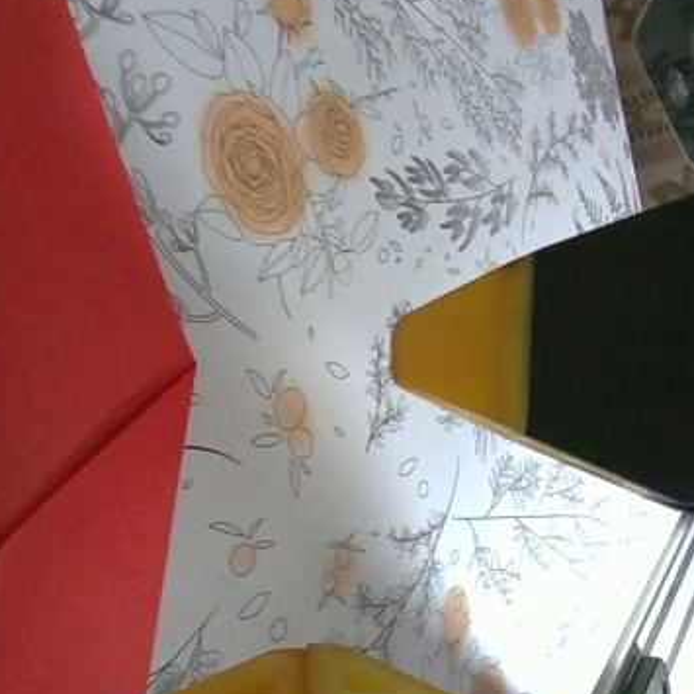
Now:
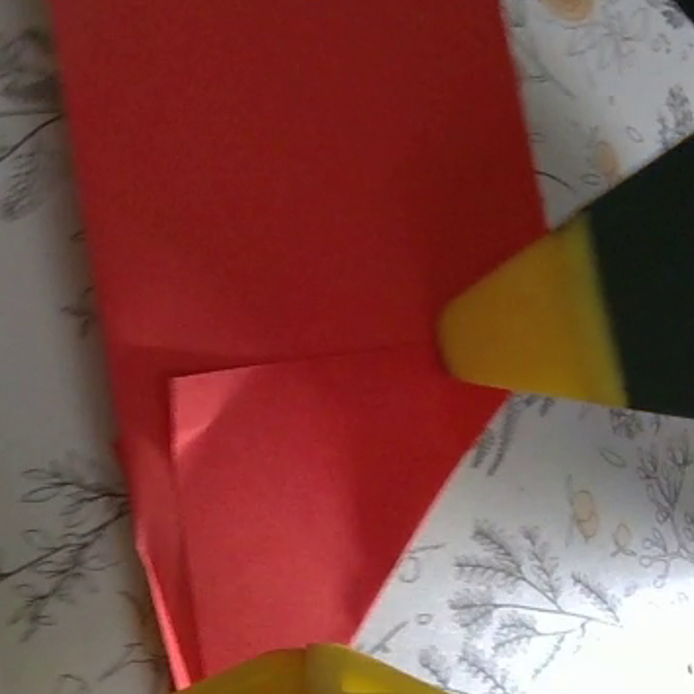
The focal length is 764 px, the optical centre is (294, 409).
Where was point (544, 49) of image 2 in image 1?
[220, 277]
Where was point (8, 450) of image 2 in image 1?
out of view
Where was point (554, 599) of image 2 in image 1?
out of view
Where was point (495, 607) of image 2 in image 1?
out of view
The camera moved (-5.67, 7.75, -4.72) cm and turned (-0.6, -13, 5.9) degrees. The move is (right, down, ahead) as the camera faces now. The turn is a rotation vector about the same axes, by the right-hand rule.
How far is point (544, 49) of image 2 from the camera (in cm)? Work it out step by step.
In image 1: (220, 277)
Lens distortion: small
Corrected for the turn = (220, 277) rotated by (0.6, 13, -5.9) degrees = (380, 268)
Shift in y = 268 - 49 = 219 px
Pixels from centre = 268 - 409 = -141 px
Depth = (focal length × move down - pixels from centre × move ahead) / shift = (764 × 7.75 - (-141) × (-4.72)) / 219 = (5921 - 665.52) / 219 = 5255.48 / 219 = 24.0 cm
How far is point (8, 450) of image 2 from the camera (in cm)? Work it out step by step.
In image 1: out of view, so can't triangulate
Estimated depth ≈ 12.6 cm
